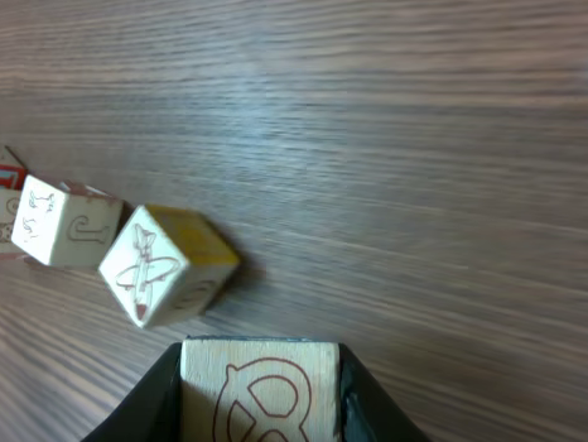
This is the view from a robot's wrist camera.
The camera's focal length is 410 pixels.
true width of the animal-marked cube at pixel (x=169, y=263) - 4.1 centimetres.
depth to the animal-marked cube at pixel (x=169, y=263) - 12.8 centimetres.
